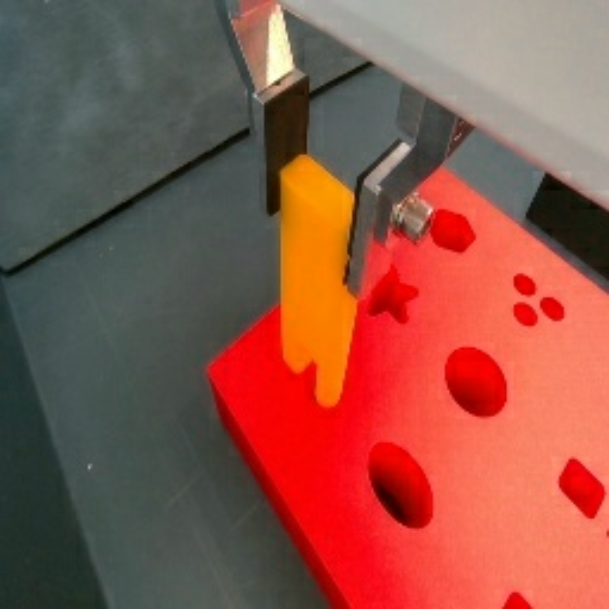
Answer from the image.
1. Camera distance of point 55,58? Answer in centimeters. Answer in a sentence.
From where the picture was taken, point 55,58 is about 32.2 centimeters away.
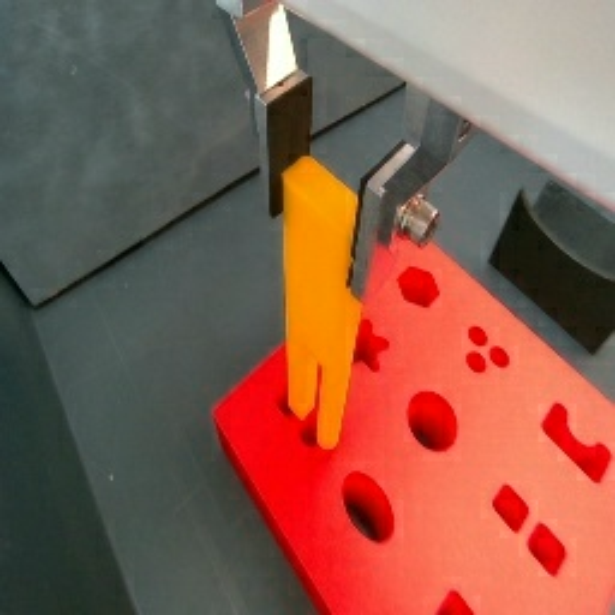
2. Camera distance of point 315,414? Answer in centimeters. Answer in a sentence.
From where the picture was taken, point 315,414 is about 27.4 centimeters away.
